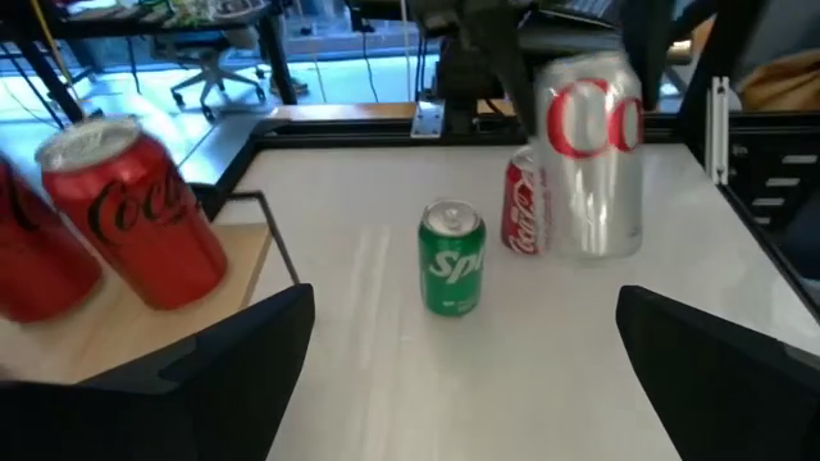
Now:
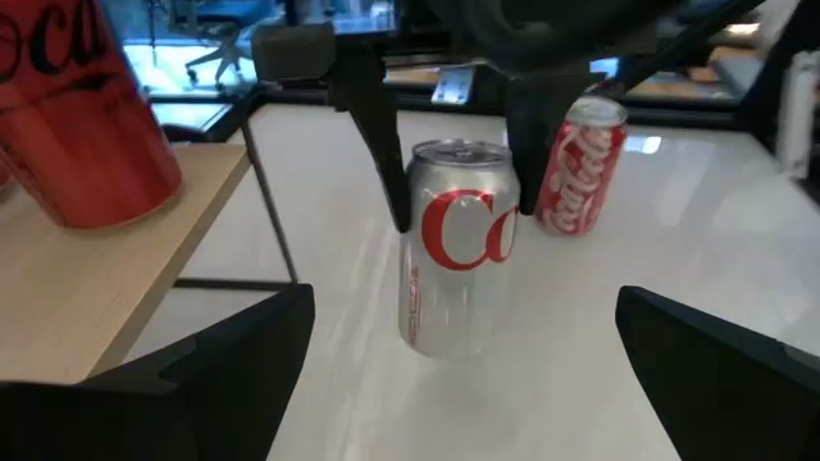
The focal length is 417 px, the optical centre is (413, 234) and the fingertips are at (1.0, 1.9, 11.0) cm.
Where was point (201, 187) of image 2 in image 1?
[242, 266]
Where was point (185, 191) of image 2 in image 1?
[230, 270]
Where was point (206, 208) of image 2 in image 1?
[249, 283]
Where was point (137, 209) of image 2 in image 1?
[202, 291]
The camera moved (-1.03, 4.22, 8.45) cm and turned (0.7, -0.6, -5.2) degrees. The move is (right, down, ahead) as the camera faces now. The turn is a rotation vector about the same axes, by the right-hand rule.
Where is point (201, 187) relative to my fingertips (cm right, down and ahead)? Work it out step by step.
In image 1: (242, 266)
Lens distortion: small
With the camera's turn undone = (242, 266) rotated by (-0.7, 0.6, 5.2) degrees = (245, 256)
Disparity in y = 256 − 187 = 69 px
Pixels from centre = 256 − 234 = 22 px
Depth = (focal length × move down − pixels from centre × move ahead) / disparity = (417 × 4.22 − 22 × 8.45) / 69 = (1759.74 − 185.9) / 69 = 1573.84 / 69 = 22.8 cm
Right of the camera = (x − centre x) × depth / focal length = (201 − 413) × 22.8 / 417 = -11.6 cm
Down from the camera = (y − centre y) × depth / focal length = (187 − 234) × 22.8 / 417 = -2.6 cm
Offset = (right, down, depth) − fingertips = (-11.6, -2.6, 22.8) − (1.0, 1.9, 11.0) = (-12.6, -4.5, 11.8) cm
Between the fingers? no
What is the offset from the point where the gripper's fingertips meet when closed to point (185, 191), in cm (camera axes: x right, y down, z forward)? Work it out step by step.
In image 1: (230, 270)
Lens distortion: small
With the camera's turn undone = (230, 270) rotated by (-0.7, 0.6, 5.2) degrees = (232, 258)
Disparity in y = 258 − 191 = 67 px
Pixels from centre = 258 − 234 = 24 px
Depth = (focal length × move down − pixels from centre × move ahead) / disparity = (417 × 4.22 − 24 × 8.45) / 67 = (1759.74 − 202.8) / 67 = 1556.94 / 67 = 23.2 cm
Right of the camera ≈ -12.8 cm
Down from the camera ≈ -2.4 cm
Offset = (right, down, depth) − fingertips = (-12.8, -2.4, 23.2) − (1.0, 1.9, 11.0) = (-13.8, -4.3, 12.2) cm
Between the fingers? no
